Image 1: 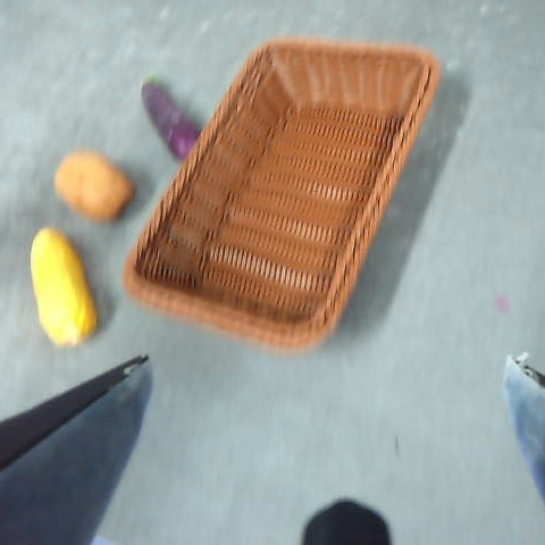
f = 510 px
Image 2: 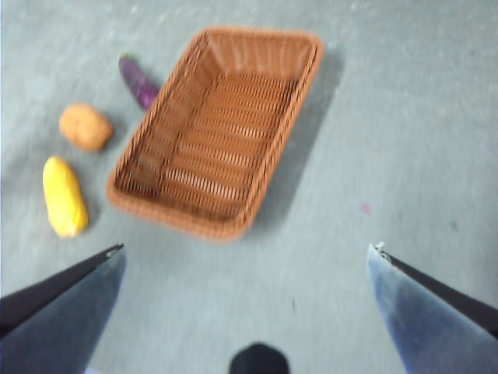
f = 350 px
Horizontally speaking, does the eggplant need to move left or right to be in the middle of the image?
right

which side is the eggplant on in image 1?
left

